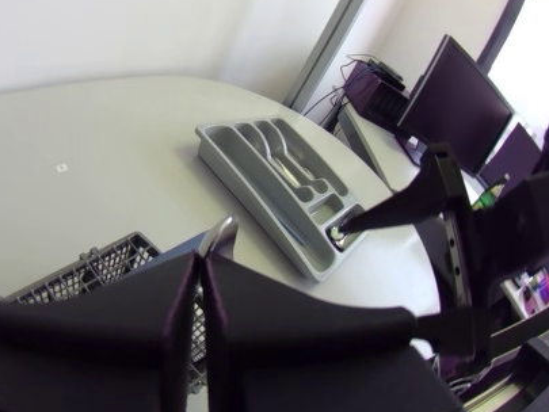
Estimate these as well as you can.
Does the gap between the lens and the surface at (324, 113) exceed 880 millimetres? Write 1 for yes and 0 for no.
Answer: 1
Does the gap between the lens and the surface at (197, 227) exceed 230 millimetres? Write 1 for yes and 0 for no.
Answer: 1
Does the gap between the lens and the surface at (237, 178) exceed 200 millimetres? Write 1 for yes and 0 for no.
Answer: 1
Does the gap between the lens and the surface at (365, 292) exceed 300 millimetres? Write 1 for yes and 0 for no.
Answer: 1
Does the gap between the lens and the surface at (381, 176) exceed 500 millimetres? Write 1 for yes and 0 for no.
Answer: 1
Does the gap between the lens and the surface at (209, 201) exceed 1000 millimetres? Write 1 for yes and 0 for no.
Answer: 0
